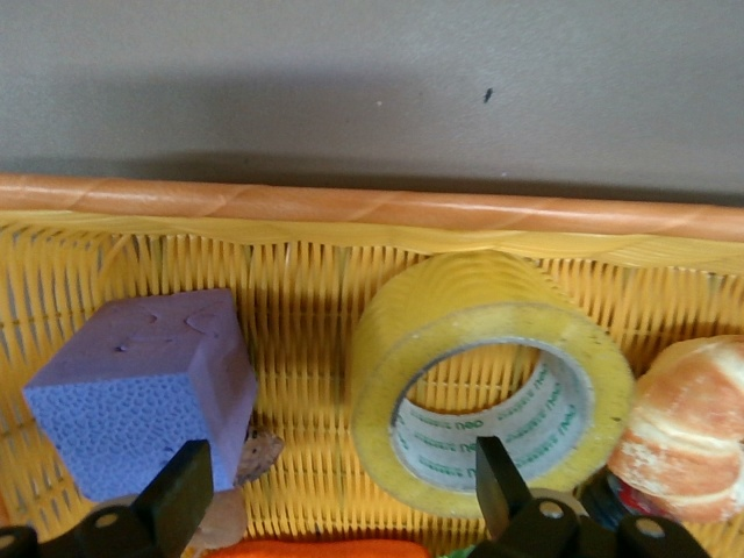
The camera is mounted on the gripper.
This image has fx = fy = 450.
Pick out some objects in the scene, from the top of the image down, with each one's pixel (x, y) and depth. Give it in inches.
yellow wicker basket: [301, 266], 8.0 in
purple foam block: [143, 378], 6.0 in
yellow tape roll: [565, 423], 7.6 in
bread roll: [680, 446], 7.5 in

